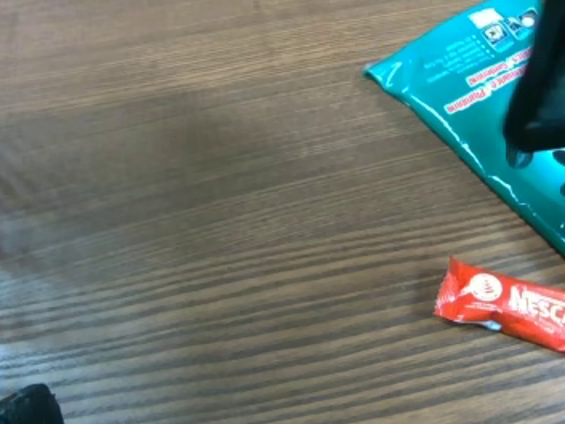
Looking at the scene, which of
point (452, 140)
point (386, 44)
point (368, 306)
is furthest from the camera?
point (386, 44)

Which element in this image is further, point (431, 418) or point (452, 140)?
point (452, 140)

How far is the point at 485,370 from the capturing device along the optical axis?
230mm

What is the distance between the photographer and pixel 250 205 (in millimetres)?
285

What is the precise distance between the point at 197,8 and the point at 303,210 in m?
0.180

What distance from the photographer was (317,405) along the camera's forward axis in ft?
0.749

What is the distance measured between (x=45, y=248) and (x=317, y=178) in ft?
0.481

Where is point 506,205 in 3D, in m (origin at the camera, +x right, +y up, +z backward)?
(0.123, 0.004, -0.274)

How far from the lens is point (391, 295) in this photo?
253mm

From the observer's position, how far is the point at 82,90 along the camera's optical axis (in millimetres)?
335

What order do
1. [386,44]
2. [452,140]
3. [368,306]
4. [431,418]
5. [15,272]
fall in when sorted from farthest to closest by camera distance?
[386,44] > [452,140] > [15,272] > [368,306] > [431,418]

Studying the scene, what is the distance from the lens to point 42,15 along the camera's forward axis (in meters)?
0.375

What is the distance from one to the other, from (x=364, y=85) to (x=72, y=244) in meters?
0.192

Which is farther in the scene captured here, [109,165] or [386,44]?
[386,44]

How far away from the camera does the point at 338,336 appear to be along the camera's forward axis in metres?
0.244

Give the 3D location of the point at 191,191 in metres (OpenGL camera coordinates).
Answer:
(-0.049, 0.011, -0.292)

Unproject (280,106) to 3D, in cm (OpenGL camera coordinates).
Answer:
(0.0, 6.4, -32.0)

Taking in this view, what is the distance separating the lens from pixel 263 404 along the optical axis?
0.756ft

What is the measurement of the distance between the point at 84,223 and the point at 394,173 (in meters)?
0.170

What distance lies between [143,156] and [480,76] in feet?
0.682

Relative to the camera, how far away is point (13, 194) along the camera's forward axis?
0.297 m

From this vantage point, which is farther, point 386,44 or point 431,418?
point 386,44

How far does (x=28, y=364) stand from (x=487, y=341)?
21.4 cm
